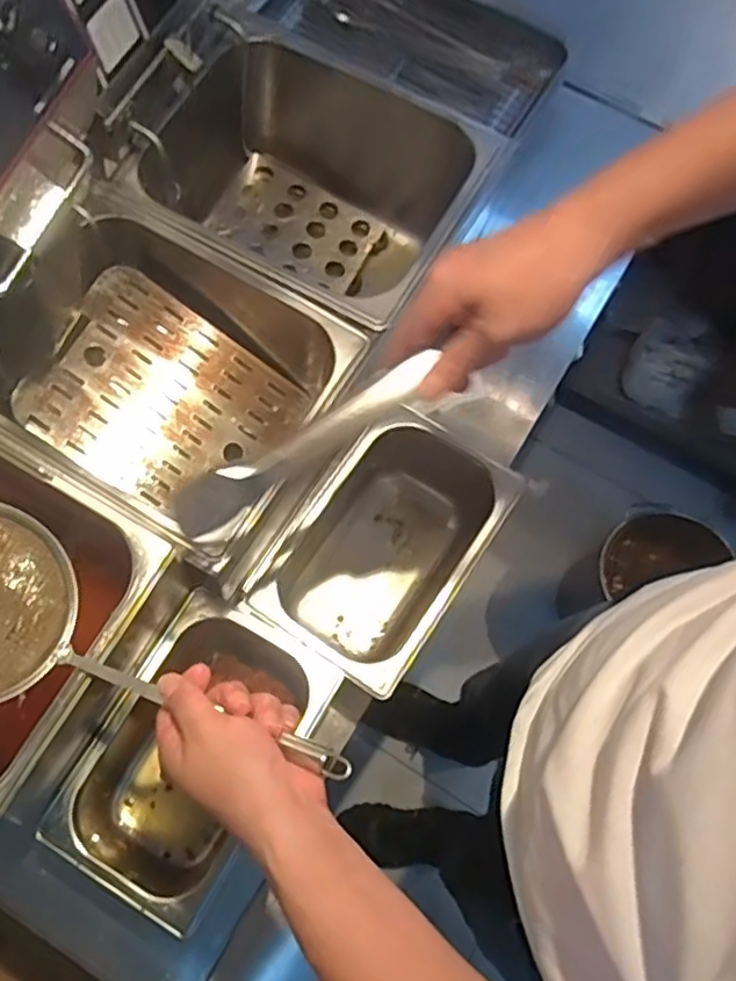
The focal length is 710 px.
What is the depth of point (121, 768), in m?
0.628
